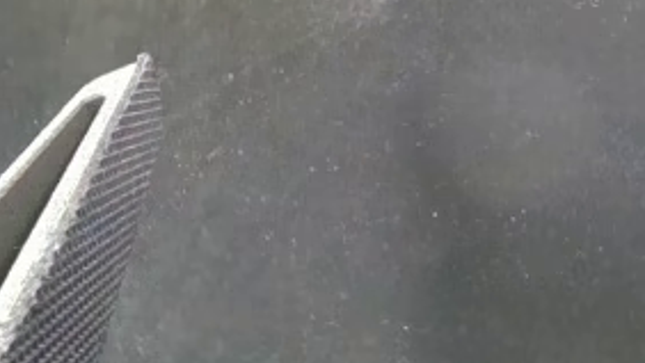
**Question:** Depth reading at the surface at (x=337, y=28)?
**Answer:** ~25.0 cm.

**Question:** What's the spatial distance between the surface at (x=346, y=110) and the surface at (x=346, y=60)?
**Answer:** ~1.9 cm.

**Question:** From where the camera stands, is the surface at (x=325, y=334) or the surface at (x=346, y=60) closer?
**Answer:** The surface at (x=325, y=334).

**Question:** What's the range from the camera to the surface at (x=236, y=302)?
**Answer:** ~21.7 cm.

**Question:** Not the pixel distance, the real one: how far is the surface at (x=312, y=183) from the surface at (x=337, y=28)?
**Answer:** ~5.7 cm.

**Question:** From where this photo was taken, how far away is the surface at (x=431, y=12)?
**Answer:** ~25.0 cm.

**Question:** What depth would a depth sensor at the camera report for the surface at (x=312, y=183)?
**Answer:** ~23.0 cm.

